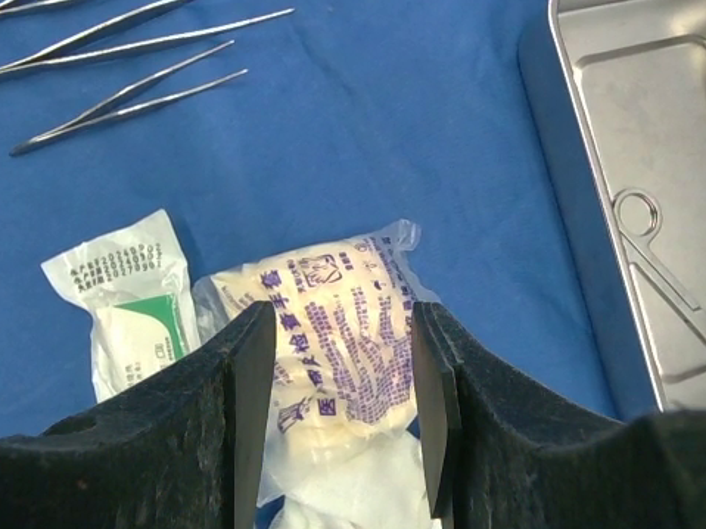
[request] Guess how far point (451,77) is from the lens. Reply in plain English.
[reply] The distance between the lens and point (451,77) is 10.8 inches.
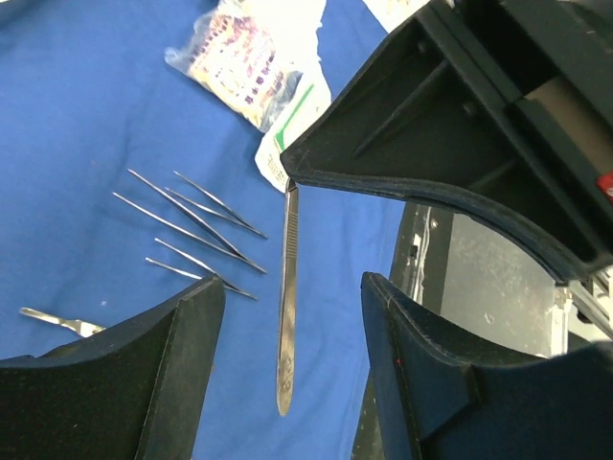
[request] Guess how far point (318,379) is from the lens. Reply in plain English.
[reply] The distance between the lens and point (318,379) is 14.2 inches.
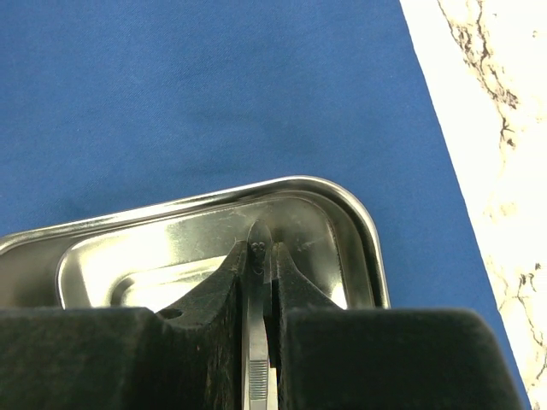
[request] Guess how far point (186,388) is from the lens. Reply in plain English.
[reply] The distance between the lens and point (186,388) is 1.6 inches.
